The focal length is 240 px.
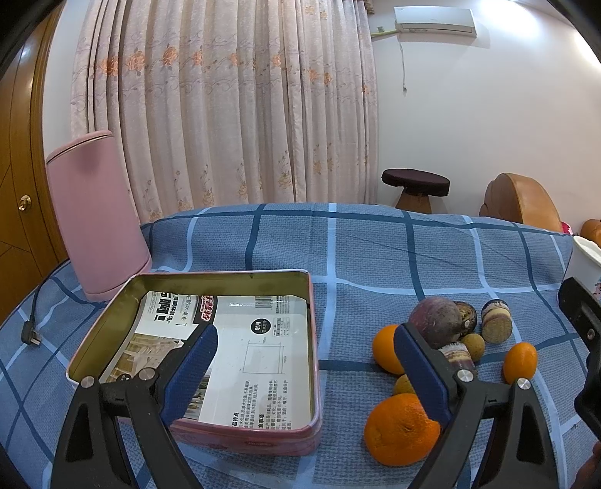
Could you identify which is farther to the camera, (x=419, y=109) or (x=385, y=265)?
(x=419, y=109)

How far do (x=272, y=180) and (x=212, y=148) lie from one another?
16.91 inches

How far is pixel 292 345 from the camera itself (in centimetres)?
19.5

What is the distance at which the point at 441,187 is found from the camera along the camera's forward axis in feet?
5.496

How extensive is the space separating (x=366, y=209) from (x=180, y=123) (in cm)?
91.0

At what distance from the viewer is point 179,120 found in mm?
810

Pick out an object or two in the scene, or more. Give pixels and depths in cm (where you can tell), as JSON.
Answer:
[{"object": "open tin", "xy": [313, 340]}, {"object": "large orange", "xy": [400, 429], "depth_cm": 8.7}]

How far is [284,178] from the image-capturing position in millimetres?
1348

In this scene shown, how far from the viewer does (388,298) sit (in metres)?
0.241

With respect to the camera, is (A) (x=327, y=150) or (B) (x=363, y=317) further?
(A) (x=327, y=150)

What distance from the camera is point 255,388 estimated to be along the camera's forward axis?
15.5 cm

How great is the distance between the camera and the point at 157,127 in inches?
30.48

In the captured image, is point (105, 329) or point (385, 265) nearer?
point (105, 329)

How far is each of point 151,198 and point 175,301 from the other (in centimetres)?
79.8

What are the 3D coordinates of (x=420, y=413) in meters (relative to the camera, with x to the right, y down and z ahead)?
(0.063, 0.088, 0.089)

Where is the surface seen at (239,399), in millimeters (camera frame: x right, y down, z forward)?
(-46, 114, 145)

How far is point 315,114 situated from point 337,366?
5.450 ft

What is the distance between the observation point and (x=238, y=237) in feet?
1.051
